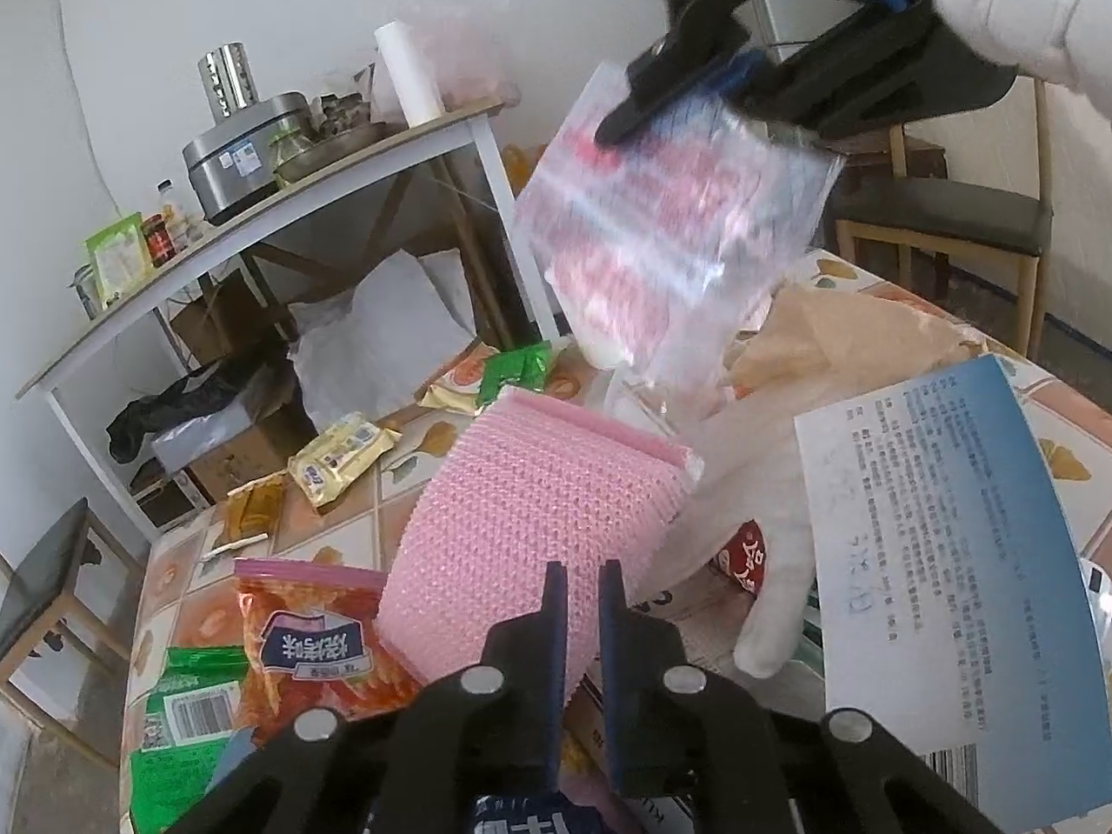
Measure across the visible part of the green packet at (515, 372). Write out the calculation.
Real size ≈ 5.7 cm
Opposite edges: (480, 382), (554, 363)
Apparent size = √((554 − 480)² + (382 − 363)²) = 76 px
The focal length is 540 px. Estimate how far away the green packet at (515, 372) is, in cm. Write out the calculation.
Depth = focal length × real size / apparent size = 540 × 5.7 / 76 = 40.5 cm
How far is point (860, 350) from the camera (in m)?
0.146
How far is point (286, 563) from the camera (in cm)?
18.4
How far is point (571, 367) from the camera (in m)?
0.434
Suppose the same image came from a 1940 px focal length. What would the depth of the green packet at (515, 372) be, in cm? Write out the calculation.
Depth = focal length × real size / apparent size = 1940 × 5.7 / 76 = 145.5 cm
